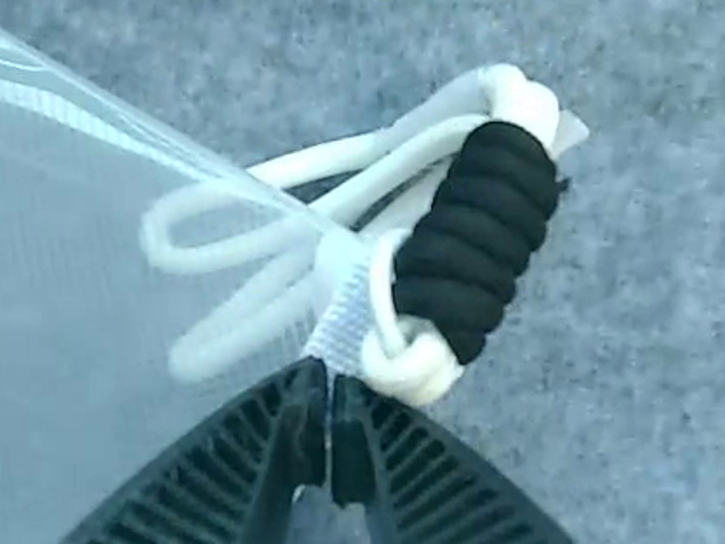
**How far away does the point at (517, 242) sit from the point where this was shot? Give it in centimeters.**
11.6 cm

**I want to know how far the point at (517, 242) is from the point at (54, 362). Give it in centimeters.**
8.2 cm

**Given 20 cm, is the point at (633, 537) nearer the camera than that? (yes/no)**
yes

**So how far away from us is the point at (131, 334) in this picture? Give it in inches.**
5.4 in

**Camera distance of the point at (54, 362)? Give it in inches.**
5.4 in

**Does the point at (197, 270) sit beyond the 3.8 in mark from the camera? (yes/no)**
yes

